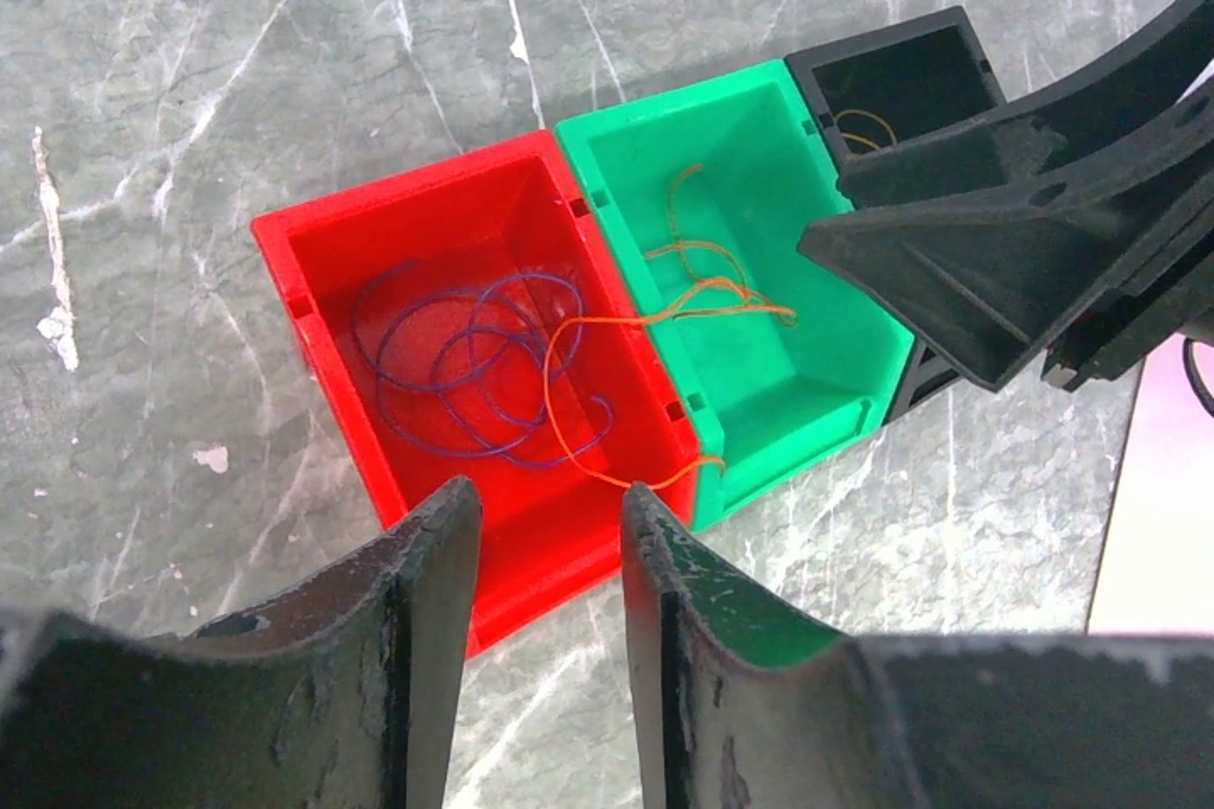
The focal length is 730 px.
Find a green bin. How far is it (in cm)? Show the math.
Position in the image: (852, 329)
Edge pixels: (682, 88), (814, 463)
Apparent size = √((814 - 682)² + (463 - 88)²) = 398 px
Real size ≈ 18.2 cm
Depth = focal length × real size / apparent size = 730 × 18.2 / 398 = 33.4 cm
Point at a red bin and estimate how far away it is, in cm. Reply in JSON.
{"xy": [420, 182], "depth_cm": 26.8}
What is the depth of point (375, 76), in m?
0.352
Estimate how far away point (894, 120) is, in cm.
41.7
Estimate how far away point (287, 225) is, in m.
0.250
